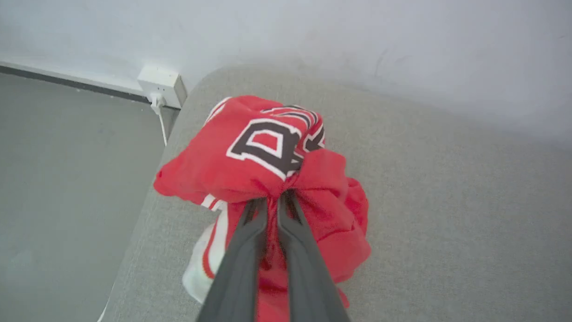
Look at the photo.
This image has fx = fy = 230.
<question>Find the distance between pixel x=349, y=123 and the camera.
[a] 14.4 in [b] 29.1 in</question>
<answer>[a] 14.4 in</answer>
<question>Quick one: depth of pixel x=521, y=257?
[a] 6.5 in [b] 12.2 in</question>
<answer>[b] 12.2 in</answer>
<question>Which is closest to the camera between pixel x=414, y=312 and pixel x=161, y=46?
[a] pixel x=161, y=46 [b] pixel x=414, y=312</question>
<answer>[b] pixel x=414, y=312</answer>
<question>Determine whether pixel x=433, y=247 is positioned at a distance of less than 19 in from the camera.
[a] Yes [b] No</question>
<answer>[a] Yes</answer>
